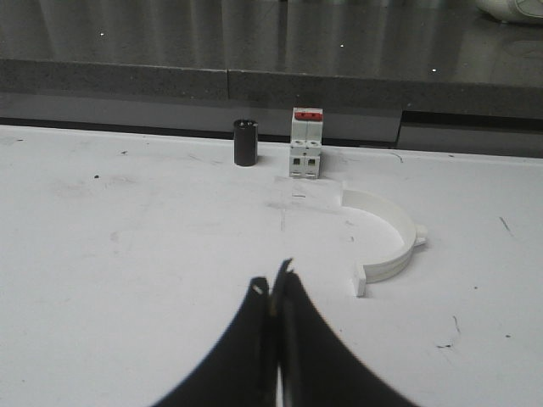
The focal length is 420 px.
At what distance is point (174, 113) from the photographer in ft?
1.878

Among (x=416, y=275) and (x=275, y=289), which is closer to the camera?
(x=275, y=289)

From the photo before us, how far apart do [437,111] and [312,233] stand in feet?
0.810

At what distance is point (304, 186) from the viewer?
0.480 meters

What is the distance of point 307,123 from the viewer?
0.470 m

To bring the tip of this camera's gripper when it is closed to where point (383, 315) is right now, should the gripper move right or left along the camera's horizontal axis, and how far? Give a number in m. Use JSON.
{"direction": "right", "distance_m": 0.084}

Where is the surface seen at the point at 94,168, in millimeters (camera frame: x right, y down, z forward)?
(-208, -30, 501)

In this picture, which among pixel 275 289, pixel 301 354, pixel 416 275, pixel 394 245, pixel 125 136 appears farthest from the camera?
pixel 125 136

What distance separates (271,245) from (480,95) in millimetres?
323

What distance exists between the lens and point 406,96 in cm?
51.5

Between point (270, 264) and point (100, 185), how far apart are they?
0.743 feet

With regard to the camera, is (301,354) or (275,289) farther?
(275,289)

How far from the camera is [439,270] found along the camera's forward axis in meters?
0.366

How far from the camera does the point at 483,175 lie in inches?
20.25

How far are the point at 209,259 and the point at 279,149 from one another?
0.232 m

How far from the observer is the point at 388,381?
274mm

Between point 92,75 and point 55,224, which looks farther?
point 92,75

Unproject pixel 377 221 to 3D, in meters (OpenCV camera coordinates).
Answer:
(0.111, 0.029, 0.427)

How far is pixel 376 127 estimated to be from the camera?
559 millimetres

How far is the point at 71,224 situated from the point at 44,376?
0.553ft

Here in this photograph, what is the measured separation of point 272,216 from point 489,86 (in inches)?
12.01

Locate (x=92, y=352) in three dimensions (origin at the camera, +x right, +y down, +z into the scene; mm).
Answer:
(-120, 108, 287)

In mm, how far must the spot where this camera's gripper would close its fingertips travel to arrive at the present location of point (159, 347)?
206

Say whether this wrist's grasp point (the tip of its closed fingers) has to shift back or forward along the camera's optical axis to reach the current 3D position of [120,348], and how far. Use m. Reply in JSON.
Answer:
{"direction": "forward", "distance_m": 0.173}

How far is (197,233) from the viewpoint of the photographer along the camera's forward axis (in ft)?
1.314

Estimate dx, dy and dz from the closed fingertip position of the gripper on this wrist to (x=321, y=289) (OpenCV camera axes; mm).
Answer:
(41, 47, 227)

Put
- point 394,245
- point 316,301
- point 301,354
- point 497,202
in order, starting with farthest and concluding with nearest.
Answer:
point 497,202
point 394,245
point 316,301
point 301,354
